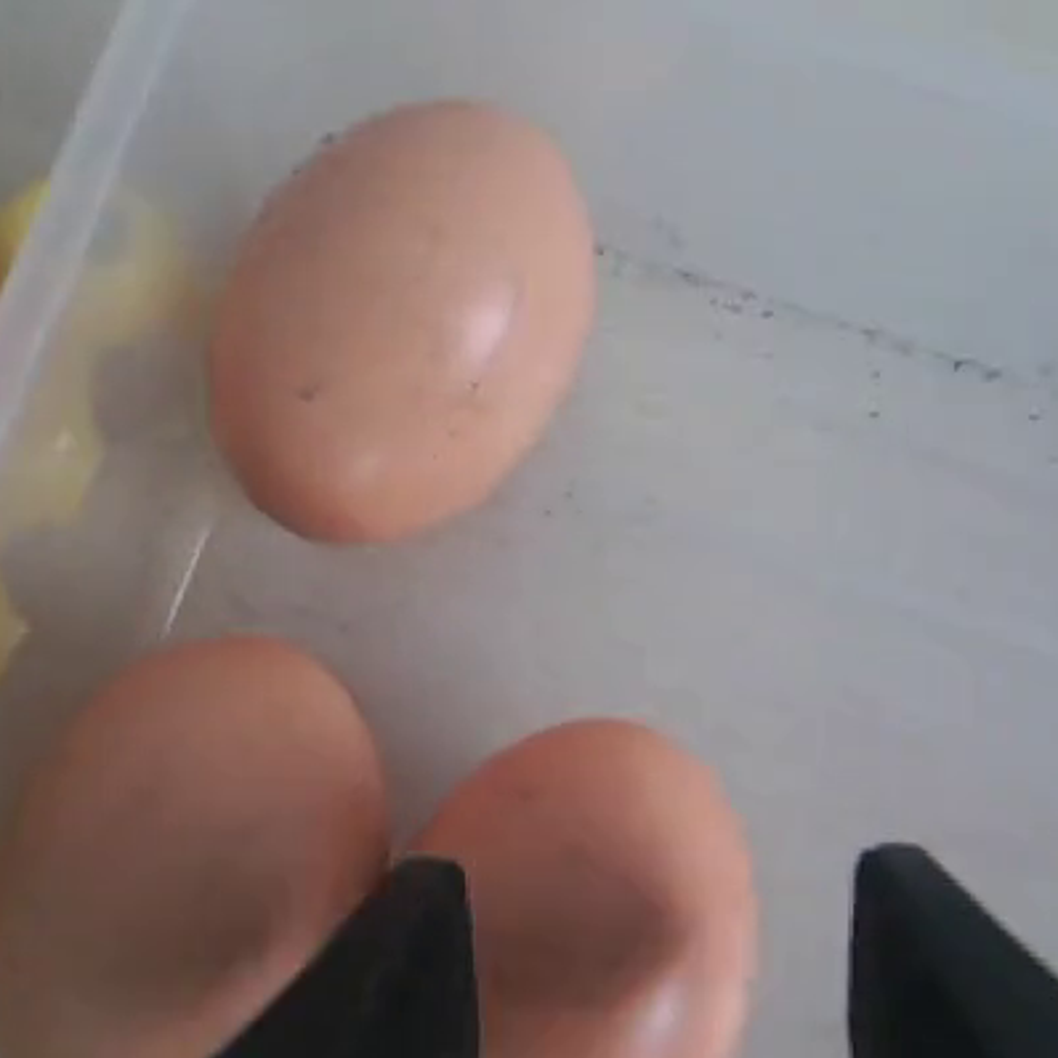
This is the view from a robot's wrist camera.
- camera depth of the brown egg @ (408, 304): 153 millimetres
- the brown egg @ (408, 304) - width: 42 millimetres
